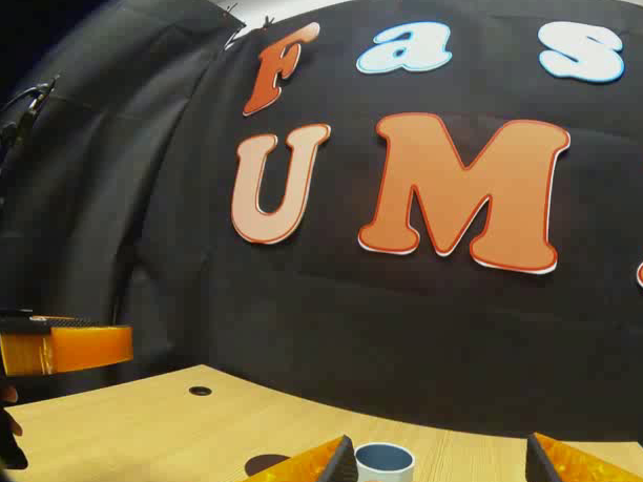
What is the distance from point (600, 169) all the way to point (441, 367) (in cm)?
50.9

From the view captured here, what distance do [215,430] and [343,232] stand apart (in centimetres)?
49.3

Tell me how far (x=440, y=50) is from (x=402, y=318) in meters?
0.662

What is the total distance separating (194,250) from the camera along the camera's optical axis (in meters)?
0.915

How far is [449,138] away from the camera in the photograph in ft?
1.847

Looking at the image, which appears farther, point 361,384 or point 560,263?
point 361,384

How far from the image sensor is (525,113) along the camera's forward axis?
499 millimetres

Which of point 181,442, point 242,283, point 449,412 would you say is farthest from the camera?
point 242,283

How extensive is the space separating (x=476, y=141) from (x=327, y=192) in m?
0.312

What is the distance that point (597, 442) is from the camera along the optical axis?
0.367 m

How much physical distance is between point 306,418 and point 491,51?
3.108 ft

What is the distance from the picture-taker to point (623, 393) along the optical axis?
1.171ft

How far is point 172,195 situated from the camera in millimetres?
927

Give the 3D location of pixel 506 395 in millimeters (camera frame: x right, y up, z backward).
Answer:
(324, -320, -481)

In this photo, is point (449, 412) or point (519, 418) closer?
point (519, 418)

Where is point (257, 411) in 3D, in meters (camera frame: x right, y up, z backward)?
(-0.160, -0.380, -0.613)

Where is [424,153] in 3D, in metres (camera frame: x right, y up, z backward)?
(0.177, 0.187, -0.583)

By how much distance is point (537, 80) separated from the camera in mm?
495

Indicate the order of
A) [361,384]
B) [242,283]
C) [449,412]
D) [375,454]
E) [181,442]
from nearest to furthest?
[375,454] → [181,442] → [449,412] → [361,384] → [242,283]

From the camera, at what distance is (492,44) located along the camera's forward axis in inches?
21.75

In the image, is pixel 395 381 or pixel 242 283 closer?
pixel 395 381

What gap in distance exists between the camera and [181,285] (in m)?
0.890

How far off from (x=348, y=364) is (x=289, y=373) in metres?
0.166
